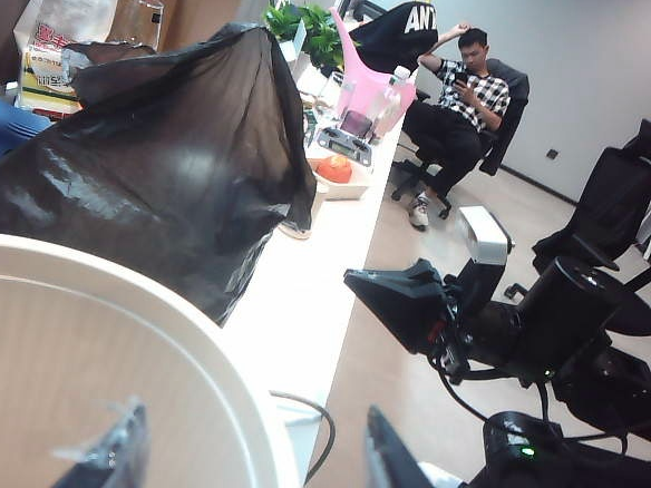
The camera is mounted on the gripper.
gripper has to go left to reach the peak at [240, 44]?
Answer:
Yes
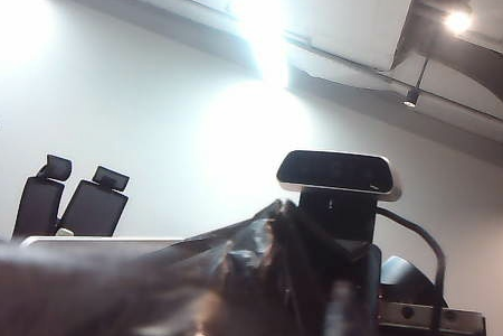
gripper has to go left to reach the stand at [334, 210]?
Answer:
No
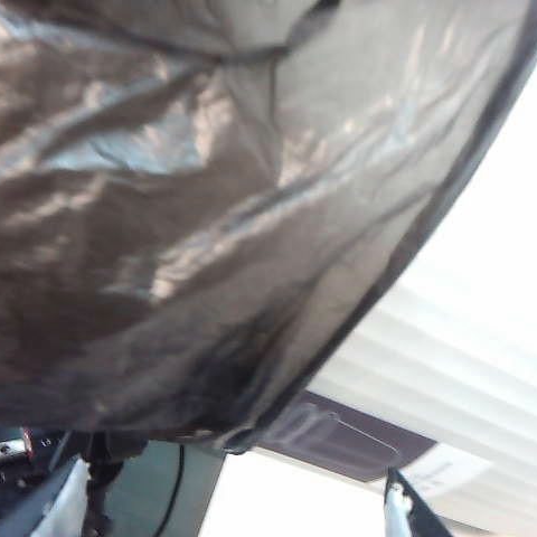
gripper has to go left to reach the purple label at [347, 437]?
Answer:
No
